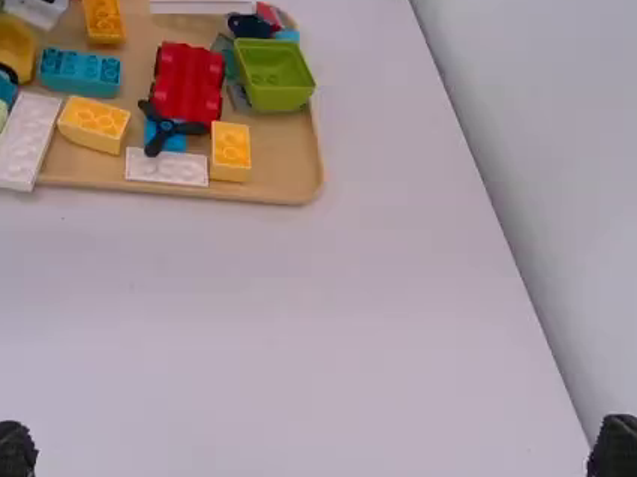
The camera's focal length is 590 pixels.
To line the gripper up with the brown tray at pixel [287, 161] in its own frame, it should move 0.027 m to the left and 0.098 m down.
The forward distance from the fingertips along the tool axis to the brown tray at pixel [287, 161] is 0.436 m.
